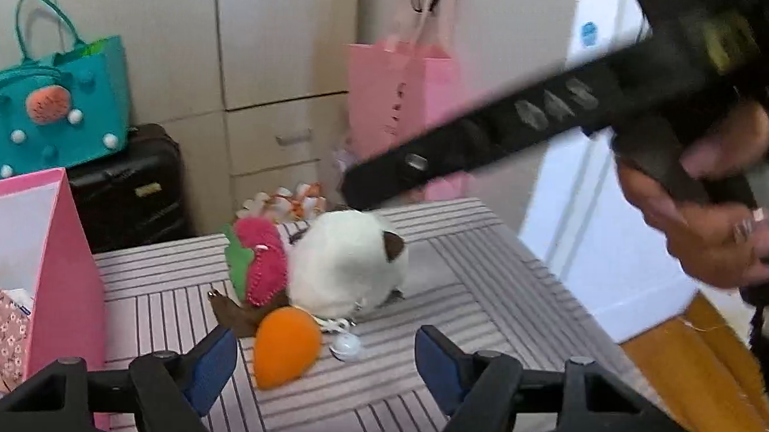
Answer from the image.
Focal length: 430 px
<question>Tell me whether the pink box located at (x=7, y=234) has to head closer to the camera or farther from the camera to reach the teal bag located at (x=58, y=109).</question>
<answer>Farther</answer>
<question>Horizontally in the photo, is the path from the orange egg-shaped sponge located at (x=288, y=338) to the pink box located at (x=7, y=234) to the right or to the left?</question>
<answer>Left</answer>
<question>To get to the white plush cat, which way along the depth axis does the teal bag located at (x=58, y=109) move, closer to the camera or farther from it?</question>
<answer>Closer</answer>
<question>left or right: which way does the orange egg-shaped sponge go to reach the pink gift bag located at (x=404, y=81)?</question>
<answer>Right</answer>
